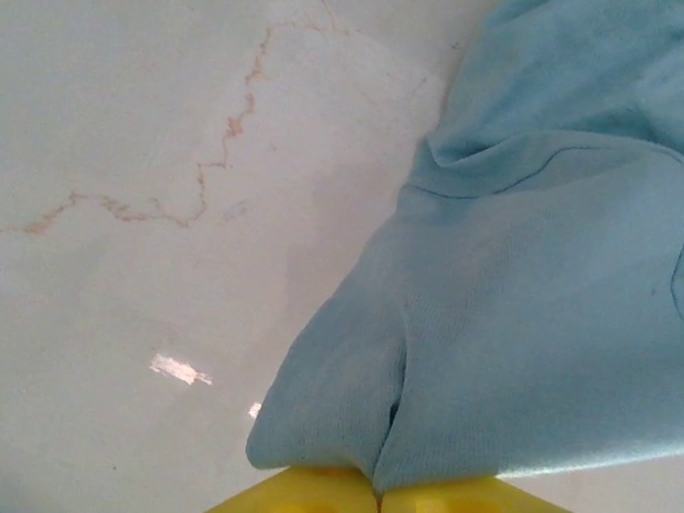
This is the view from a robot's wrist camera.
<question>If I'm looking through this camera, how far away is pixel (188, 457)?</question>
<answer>22.9 centimeters.</answer>
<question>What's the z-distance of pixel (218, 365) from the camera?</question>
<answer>22.4 centimeters.</answer>
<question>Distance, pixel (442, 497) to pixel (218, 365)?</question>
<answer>16.8 centimeters.</answer>
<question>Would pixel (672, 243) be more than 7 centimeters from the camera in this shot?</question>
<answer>Yes.</answer>
